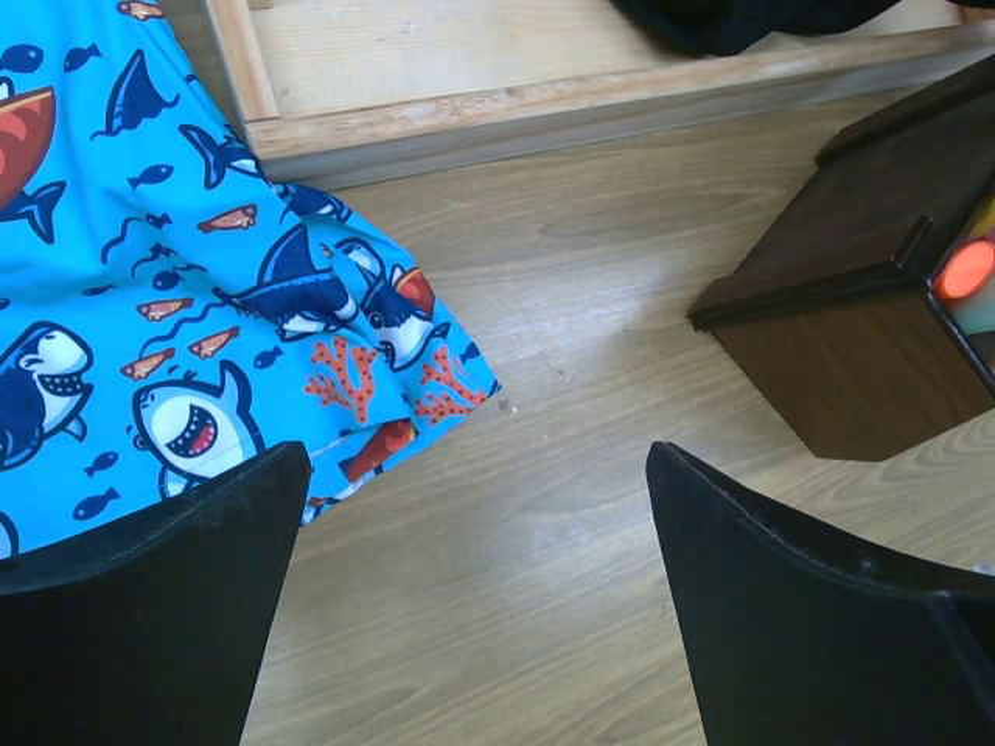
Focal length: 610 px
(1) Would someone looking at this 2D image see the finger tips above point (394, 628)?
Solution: Yes.
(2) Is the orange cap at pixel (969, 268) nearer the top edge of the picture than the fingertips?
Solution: Yes.
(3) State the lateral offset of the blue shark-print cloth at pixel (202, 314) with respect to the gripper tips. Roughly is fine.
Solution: Roughly 13 centimeters left.
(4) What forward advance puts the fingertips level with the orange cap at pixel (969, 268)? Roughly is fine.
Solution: Estimated 12 centimeters.
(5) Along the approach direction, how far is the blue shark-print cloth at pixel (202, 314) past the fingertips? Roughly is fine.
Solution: I'd say 13 centimeters.
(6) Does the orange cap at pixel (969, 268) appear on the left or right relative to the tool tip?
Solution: Right!
